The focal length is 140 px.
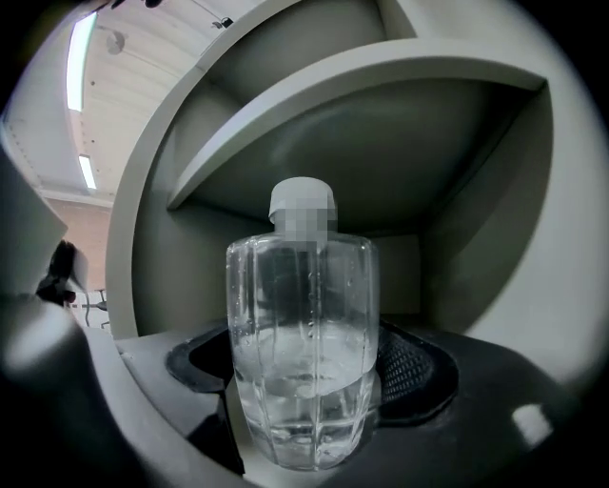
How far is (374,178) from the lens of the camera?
0.410 ft

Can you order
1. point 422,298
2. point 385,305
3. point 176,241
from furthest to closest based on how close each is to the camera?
point 385,305
point 422,298
point 176,241

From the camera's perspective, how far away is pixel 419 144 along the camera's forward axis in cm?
7.3

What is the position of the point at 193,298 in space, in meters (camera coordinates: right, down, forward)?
(-0.134, 0.064, 0.142)

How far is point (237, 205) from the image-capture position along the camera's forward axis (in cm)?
17.7

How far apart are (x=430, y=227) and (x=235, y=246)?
0.287 m

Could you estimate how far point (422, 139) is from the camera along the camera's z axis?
6.8cm

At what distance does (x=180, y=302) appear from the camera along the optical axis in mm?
128

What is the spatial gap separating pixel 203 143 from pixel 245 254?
204 mm

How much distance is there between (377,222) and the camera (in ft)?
0.852

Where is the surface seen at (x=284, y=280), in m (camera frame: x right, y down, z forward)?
(-0.010, 0.017, 0.067)

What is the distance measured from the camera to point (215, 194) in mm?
146

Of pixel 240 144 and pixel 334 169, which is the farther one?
pixel 334 169

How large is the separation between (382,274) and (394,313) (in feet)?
0.320

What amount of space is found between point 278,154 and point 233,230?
0.472 ft

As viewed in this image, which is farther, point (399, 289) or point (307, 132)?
point (399, 289)

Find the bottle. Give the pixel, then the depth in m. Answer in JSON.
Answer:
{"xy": [303, 315], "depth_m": 0.065}

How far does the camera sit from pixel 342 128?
0.231ft
